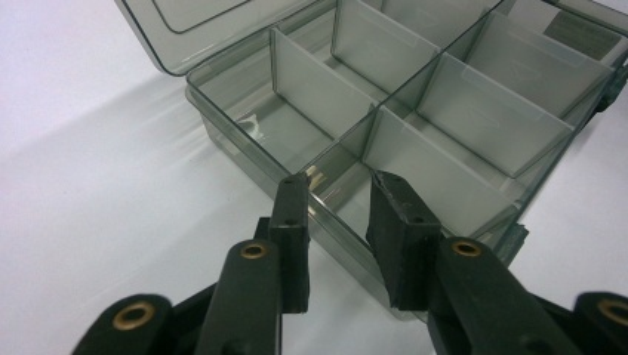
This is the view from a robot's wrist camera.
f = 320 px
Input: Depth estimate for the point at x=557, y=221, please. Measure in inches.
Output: Roughly 6.1 inches from the viewpoint.
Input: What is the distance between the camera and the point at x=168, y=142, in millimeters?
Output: Its depth is about 164 millimeters.
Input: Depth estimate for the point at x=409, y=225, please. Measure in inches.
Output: It's about 2.7 inches away.
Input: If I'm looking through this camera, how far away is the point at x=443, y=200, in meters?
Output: That's 0.126 meters.
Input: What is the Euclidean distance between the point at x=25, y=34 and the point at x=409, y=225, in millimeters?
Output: Around 255 millimeters.
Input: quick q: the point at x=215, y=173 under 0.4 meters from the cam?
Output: Yes.
